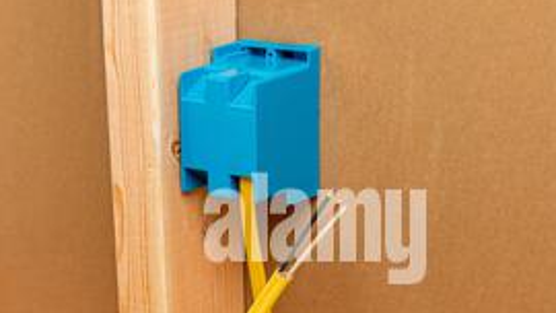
Is the blue electrical box at (252, 120) less than 10 feet away from where the picture was taken?
A: Yes
B: No
A: Yes
depth from camera for the spot at (5, 279)
A: 5.6 feet
B: 25.9 feet
C: 12.0 feet
D: 55.7 feet
A: 5.6 feet
What's the camera's distance to the spot at (44, 79)?
A: 5.4 feet
B: 3.0 feet
C: 0.9 feet
D: 1.6 feet
A: 5.4 feet
how far away is the spot at (77, 71) from the camera in this shot
A: 3.3 feet
B: 5.3 feet
B: 5.3 feet
I want to know how far the spot at (83, 239) is from the camera.
A: 2.9 feet
B: 5.4 feet
B: 5.4 feet
